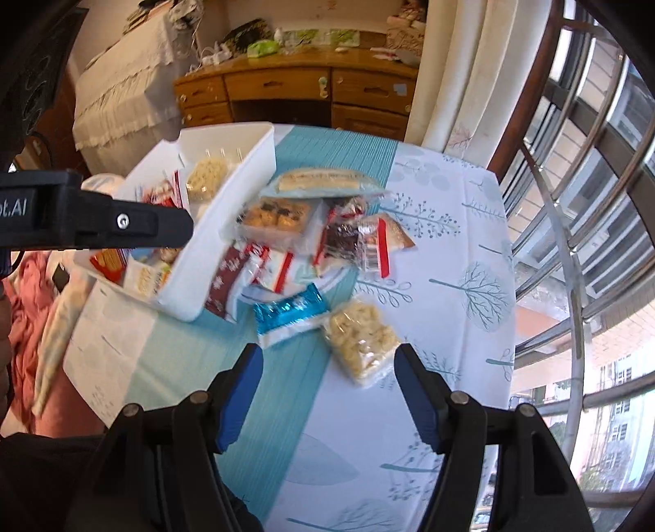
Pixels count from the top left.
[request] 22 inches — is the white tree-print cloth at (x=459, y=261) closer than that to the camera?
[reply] yes
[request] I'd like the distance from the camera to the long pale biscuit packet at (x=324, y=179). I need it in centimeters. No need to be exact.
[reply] 30 centimeters
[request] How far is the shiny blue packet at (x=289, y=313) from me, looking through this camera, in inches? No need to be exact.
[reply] 10 inches
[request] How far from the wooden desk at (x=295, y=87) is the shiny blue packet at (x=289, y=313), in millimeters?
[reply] 935 millimeters
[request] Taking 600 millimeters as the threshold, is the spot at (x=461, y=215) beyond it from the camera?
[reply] no
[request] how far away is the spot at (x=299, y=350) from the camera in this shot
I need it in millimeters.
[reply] 261 millimeters
